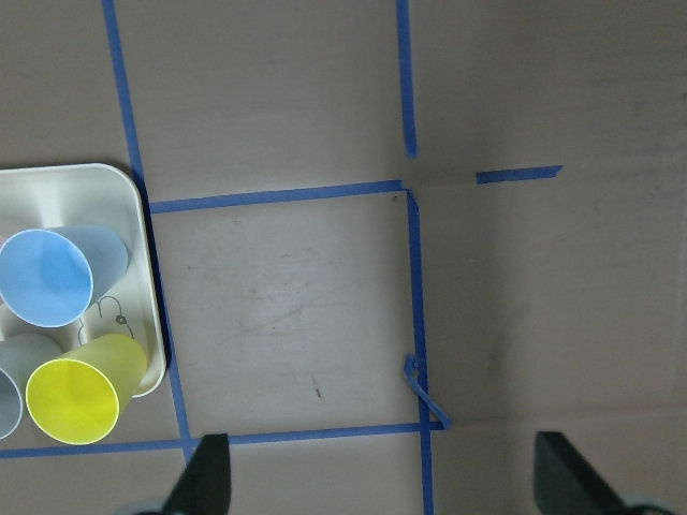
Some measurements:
[INFO] the cup seen at x=56, y=270 separation from fingertips: 38.2 cm
